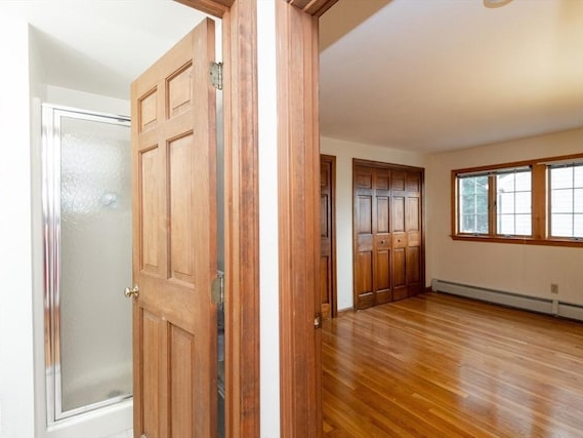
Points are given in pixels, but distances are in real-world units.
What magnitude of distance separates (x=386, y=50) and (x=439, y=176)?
371cm

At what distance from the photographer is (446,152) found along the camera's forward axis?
5.01m

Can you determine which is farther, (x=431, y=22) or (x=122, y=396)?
(x=122, y=396)

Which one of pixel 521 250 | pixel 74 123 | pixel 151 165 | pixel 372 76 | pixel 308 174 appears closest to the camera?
pixel 308 174

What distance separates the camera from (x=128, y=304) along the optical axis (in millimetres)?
2229

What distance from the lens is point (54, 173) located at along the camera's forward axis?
177 cm

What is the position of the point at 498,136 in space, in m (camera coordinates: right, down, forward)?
(2.63, -1.04, 4.07)

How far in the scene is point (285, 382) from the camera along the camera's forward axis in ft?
3.28

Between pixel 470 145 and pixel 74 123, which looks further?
pixel 470 145

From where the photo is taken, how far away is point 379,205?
4554mm

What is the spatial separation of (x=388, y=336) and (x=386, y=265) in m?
1.45

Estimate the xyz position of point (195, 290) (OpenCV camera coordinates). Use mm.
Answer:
(-352, 262, 1159)

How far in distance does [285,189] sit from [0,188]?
1.44m

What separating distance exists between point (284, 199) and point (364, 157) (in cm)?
361

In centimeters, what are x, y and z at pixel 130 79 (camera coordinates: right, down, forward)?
(-111, -96, 218)

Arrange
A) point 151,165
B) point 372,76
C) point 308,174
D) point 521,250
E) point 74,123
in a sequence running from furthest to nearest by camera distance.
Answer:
point 521,250
point 372,76
point 74,123
point 151,165
point 308,174

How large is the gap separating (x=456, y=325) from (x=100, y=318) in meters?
3.57

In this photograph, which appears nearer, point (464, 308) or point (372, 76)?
point (372, 76)

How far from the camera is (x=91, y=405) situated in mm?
1908

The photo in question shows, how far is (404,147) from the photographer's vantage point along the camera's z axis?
4.64 metres

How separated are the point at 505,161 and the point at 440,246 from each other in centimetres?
157

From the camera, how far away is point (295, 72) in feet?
3.27

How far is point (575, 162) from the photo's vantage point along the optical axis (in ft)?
12.4
